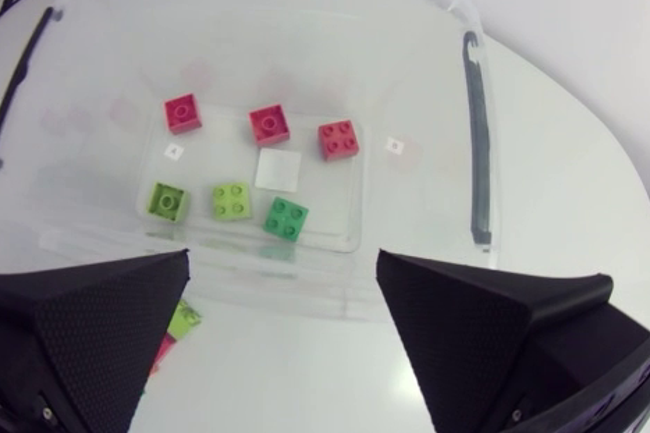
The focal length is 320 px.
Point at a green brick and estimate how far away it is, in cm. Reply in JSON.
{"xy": [286, 220], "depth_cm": 27.7}
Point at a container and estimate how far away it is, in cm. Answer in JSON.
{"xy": [329, 38], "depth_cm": 22.6}
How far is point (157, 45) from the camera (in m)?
0.247
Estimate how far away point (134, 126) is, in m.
0.287
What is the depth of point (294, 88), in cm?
29.0
